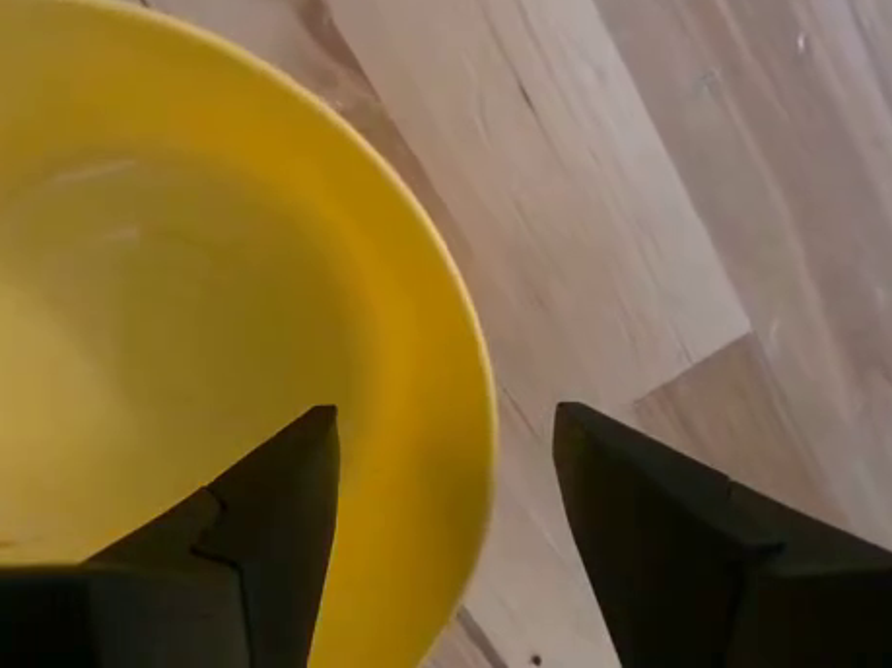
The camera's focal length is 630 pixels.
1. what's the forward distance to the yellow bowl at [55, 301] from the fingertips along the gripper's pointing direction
23mm.
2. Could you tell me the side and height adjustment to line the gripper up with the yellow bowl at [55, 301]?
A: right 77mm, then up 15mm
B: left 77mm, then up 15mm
B
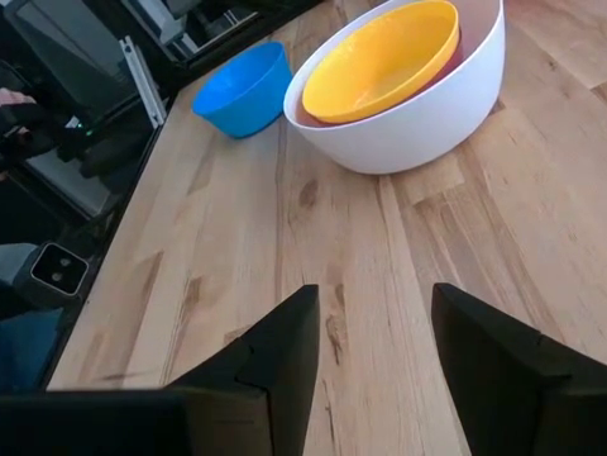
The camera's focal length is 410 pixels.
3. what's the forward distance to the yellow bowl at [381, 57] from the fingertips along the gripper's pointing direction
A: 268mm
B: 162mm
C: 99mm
A
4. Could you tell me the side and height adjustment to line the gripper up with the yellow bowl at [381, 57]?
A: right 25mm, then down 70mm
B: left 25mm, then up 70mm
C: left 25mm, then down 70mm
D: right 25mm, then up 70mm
D
